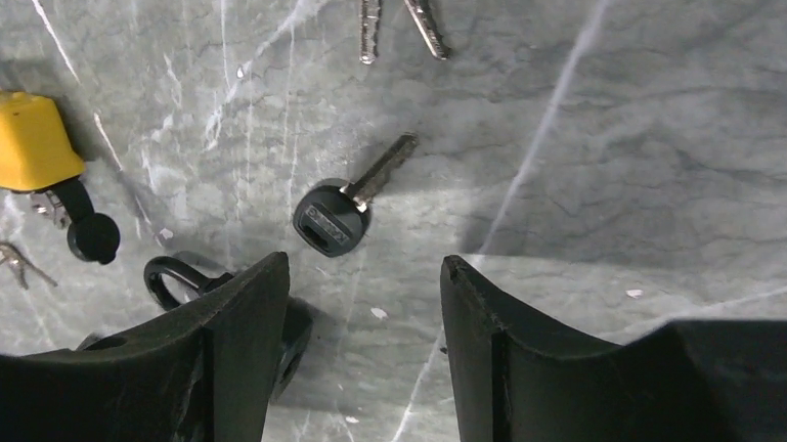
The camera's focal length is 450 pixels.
Query: How far do I shift left or right to line up with the key near (334, 212) in cm? Count left as positive.
Result: 1.2
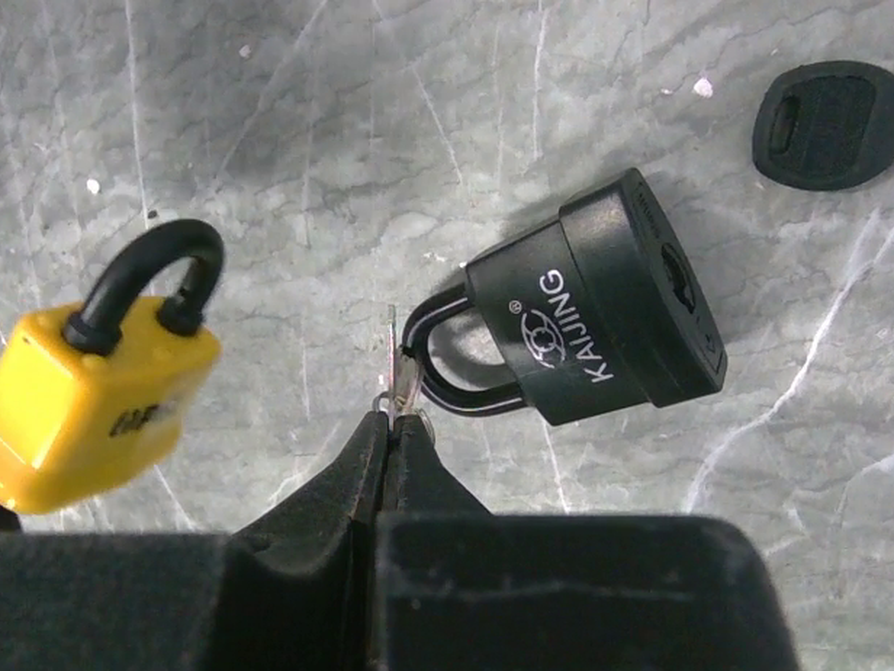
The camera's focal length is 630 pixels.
Query: How far do I shift left or right to line up with the key near (842, 124) in cm? Count left as positive.
Result: -9.6
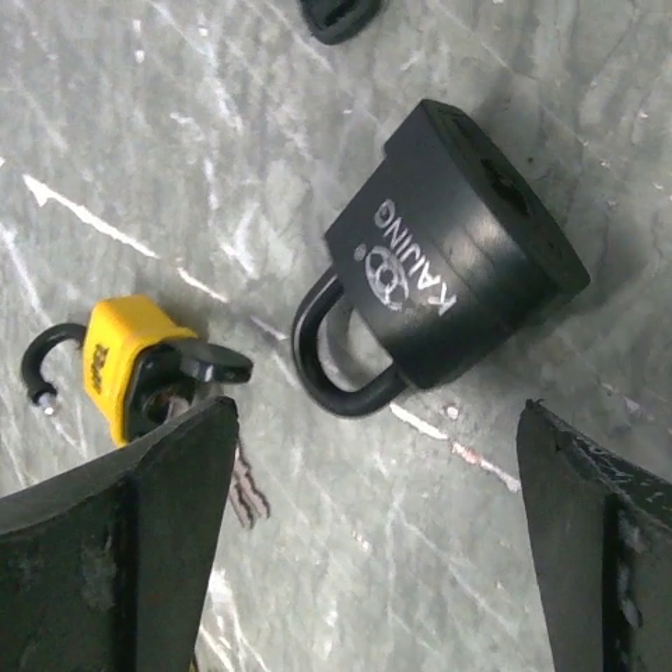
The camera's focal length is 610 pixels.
Query: How far do I shift left or right to line up with the black padlock in cm? Count left as positive.
Result: -1.7
